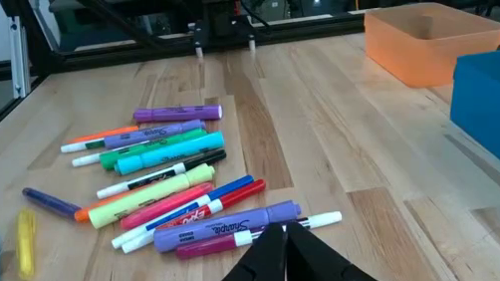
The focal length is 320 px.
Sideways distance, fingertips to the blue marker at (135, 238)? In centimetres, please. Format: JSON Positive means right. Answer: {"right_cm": -11.1}
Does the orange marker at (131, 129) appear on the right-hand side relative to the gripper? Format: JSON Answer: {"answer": false}
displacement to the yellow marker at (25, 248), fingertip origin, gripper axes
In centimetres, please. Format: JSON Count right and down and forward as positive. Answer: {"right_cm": -20.6, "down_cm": 9.5, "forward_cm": 13.8}
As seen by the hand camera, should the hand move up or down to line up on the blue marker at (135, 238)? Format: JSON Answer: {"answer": "down"}
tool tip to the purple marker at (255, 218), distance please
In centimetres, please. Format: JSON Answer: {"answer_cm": 16.1}
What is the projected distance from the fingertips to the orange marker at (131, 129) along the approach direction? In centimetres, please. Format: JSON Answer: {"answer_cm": 32.0}
